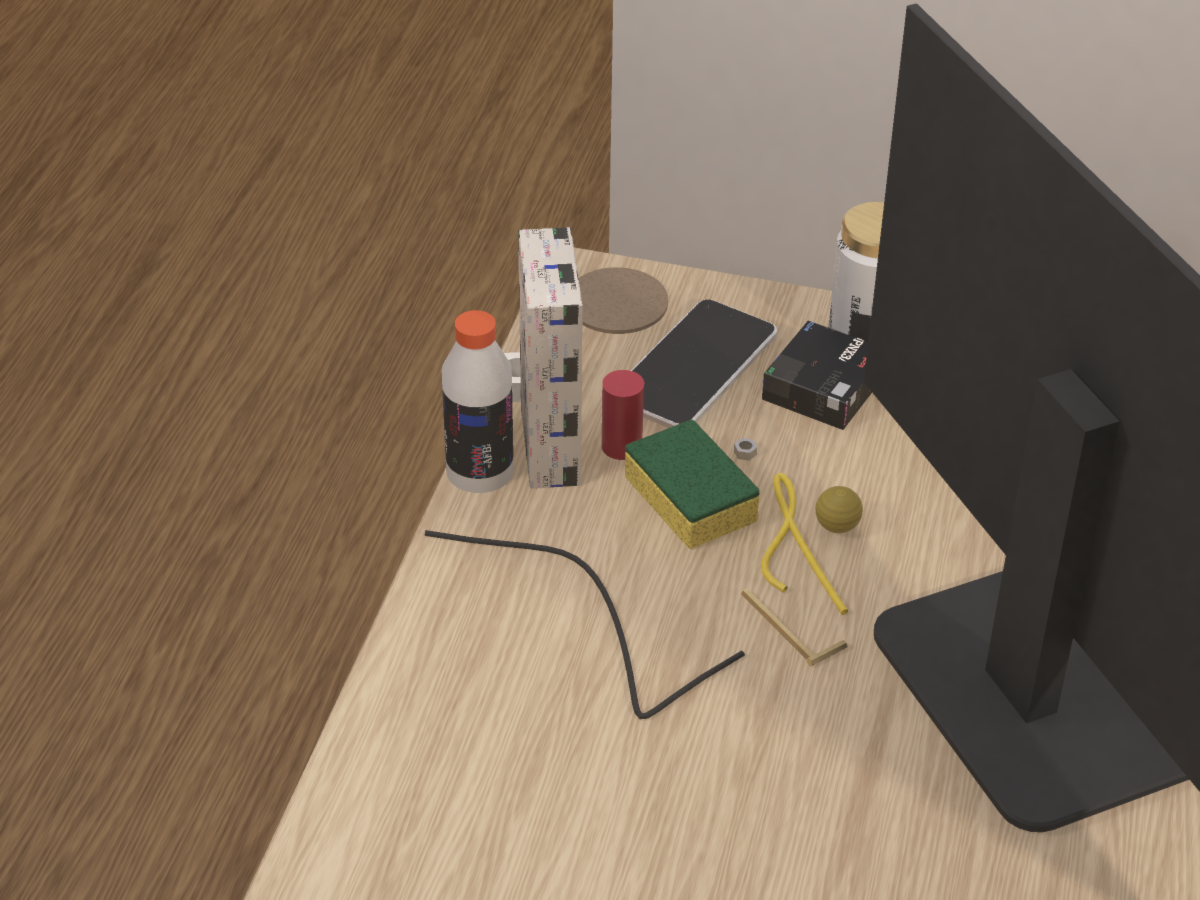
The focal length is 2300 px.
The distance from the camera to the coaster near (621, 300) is 2.0 m.
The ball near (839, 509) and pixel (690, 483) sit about 0.1 m from each other.
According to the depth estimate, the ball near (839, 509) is 1.7 m from the camera.
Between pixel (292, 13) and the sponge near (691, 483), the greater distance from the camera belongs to pixel (292, 13).
